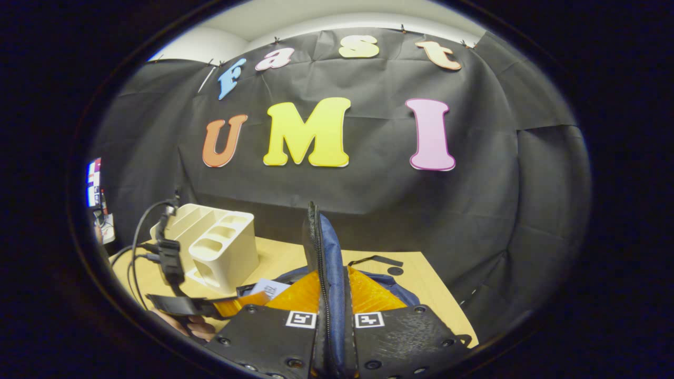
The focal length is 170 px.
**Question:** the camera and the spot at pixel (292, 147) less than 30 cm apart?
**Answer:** nope

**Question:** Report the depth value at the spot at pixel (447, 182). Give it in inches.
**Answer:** 19.9 in

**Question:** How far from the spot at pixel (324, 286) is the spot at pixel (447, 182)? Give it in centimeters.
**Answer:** 58.5 cm

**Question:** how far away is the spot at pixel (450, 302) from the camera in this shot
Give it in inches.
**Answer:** 12.3 in

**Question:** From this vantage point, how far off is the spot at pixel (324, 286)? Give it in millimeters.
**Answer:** 104 mm

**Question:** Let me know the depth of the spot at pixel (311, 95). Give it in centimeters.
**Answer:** 57.3 cm

